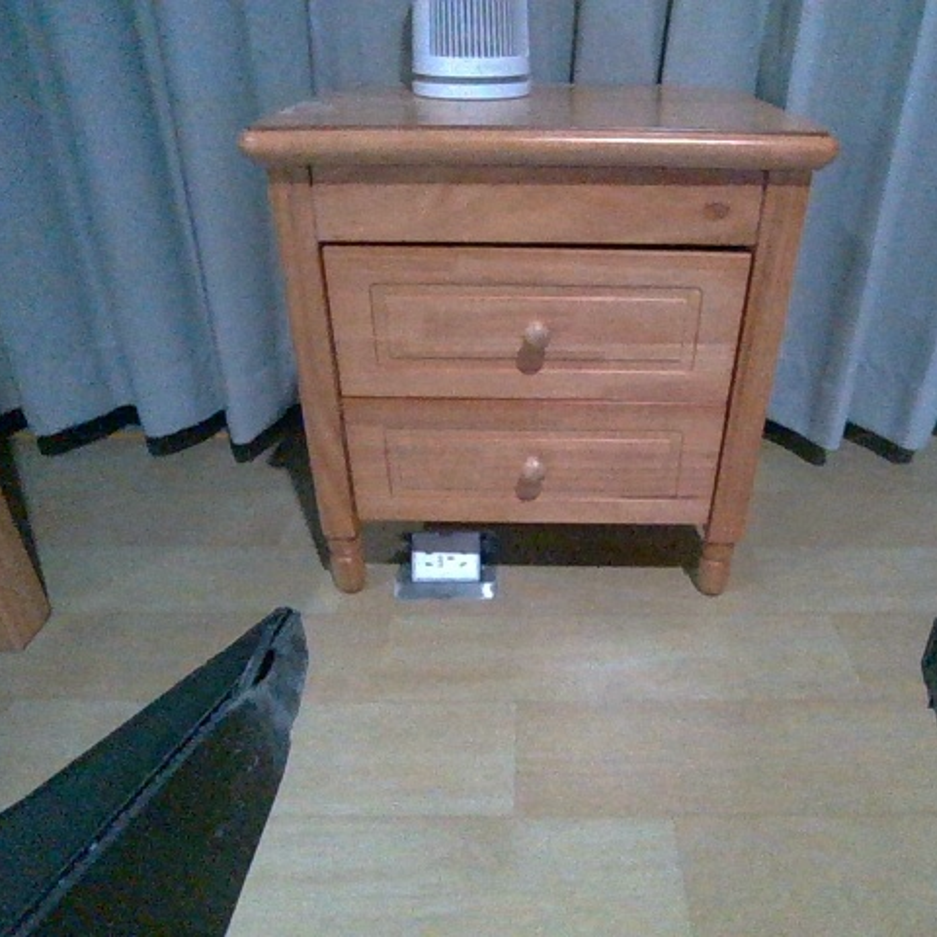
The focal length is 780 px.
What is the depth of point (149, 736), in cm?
7.5
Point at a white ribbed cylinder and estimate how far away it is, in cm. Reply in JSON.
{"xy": [473, 51], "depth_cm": 71.8}
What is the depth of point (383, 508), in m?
0.792
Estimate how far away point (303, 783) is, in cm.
67.8
